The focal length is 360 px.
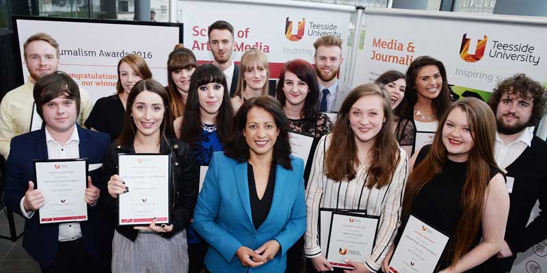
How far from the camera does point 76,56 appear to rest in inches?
165

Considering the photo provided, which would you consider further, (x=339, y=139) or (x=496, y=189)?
(x=339, y=139)

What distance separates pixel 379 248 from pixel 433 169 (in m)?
0.61

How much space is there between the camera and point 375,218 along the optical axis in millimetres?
2201

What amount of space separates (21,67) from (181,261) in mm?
3222

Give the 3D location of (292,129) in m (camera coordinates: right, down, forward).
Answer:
(0.15, -0.06, 2.83)

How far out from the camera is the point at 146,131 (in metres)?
2.20

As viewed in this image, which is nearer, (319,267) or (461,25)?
(319,267)

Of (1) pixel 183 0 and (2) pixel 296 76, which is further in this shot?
(1) pixel 183 0

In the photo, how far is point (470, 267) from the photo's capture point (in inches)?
83.7

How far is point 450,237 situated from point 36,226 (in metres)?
2.49

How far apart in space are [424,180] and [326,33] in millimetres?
3323

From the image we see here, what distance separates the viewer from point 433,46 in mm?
4023

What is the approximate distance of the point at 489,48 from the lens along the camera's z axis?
3.54m

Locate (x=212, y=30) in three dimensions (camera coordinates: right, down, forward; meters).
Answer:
(-0.69, -1.19, 3.99)

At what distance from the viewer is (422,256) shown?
2055 millimetres

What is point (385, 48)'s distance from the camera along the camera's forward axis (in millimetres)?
4570

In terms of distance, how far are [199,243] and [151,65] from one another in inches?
100

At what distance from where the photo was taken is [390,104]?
237cm

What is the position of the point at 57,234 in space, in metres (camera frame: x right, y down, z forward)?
(-1.34, 0.61, 2.21)

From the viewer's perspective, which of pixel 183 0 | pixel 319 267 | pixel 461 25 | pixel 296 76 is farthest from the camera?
pixel 183 0

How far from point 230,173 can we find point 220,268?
61 centimetres

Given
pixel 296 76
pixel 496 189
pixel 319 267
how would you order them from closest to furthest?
pixel 496 189 → pixel 319 267 → pixel 296 76
